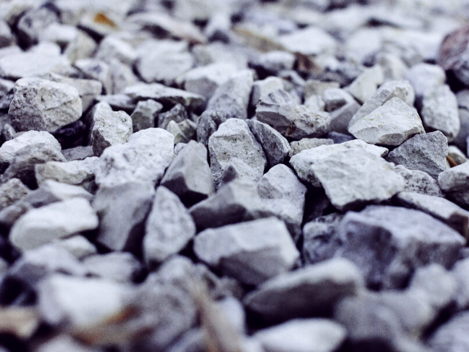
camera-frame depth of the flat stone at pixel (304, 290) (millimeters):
181
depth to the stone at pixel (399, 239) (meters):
0.197
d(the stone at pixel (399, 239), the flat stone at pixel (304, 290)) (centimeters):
3.9
